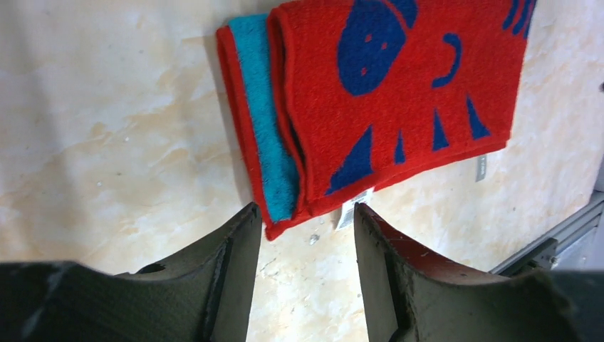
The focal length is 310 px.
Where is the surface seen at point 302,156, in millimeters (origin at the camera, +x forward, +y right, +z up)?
(181, -3, 9)

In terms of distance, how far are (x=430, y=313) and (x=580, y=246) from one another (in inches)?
30.21

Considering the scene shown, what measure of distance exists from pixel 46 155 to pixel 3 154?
0.044 feet

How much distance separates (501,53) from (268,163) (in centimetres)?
21.5

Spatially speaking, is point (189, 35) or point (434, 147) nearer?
point (189, 35)

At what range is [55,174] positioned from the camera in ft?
0.447

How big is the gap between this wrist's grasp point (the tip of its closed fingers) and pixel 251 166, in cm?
4.4

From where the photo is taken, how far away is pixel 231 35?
0.480 feet

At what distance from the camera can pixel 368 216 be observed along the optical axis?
4.86 inches

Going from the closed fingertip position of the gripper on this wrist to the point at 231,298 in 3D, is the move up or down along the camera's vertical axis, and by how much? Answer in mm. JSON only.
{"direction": "down", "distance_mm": 17}

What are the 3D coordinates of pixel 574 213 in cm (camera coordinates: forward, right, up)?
(54.2, 47.7, -7.5)

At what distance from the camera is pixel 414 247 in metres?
0.092

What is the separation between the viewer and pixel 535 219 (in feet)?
1.488

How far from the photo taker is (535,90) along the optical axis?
337 millimetres

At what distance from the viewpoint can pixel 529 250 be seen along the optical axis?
1.554ft

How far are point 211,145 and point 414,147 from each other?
5.85 inches

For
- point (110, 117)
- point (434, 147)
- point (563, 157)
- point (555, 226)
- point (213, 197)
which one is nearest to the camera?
point (110, 117)

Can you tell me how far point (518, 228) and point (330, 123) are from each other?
1.274 feet

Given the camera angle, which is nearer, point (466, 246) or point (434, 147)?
point (434, 147)

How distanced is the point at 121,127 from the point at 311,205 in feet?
0.361

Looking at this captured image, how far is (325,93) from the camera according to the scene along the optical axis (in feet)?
0.585

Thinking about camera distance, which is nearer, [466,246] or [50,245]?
[50,245]

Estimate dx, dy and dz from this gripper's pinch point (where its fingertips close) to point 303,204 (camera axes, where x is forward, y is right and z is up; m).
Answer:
(0.039, -0.002, -0.001)

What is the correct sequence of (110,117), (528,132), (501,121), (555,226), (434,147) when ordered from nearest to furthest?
(110,117), (434,147), (501,121), (528,132), (555,226)

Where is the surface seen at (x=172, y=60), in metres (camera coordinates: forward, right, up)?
(0.147, -0.065, 0.053)

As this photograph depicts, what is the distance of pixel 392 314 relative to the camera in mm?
82

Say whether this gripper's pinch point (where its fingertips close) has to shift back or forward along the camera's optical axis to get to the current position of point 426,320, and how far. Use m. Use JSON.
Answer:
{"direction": "back", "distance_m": 0.090}
